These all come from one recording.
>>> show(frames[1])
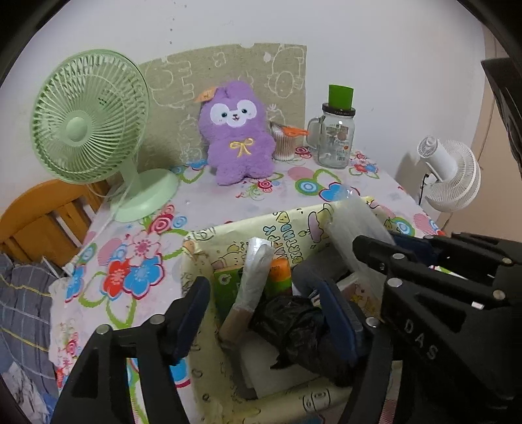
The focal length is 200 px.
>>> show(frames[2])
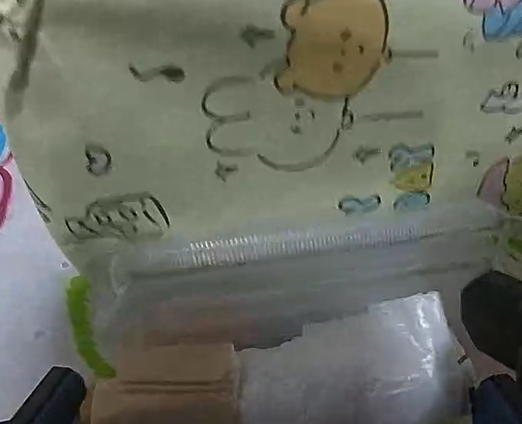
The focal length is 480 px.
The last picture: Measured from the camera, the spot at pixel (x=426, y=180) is 12 cm away.
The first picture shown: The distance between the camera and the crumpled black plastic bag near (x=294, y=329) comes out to 12 cm.
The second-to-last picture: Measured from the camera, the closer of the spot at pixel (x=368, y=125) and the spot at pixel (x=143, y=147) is the spot at pixel (x=143, y=147).
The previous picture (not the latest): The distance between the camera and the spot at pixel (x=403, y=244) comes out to 11 cm.
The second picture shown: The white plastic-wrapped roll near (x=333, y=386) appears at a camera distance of 10 cm.
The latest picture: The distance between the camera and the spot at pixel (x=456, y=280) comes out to 13 cm.
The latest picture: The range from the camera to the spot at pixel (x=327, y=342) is 11 cm.
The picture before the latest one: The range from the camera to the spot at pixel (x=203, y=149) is 45 cm.
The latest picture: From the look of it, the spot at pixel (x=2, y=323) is 13 cm from the camera.
